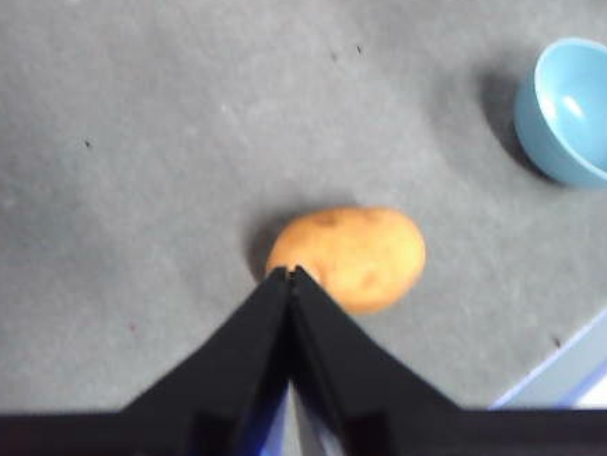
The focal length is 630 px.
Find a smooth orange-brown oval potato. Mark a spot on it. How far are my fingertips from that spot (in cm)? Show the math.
Where the fingertips would meet: pixel (293, 312), depth ~ 12.3 cm
Smooth orange-brown oval potato: pixel (363, 253), depth ~ 35.5 cm
Forward = object depth - fingertip depth = 35.5 - 12.3 = 23.2 cm
Right of the fingertips ~ 4.1 cm
Down from the fingertips ~ 2.3 cm
Straight-line distance = sqrt(forward**2 + right**2 + down**2) = sqrt(23.2**2 + 4.1**2 + 2.3**2) = 23.7 cm
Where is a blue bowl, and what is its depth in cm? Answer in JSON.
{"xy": [590, 119], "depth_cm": 51.9}
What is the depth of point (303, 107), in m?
0.441
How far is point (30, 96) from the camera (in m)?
0.377
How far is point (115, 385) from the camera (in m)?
0.327
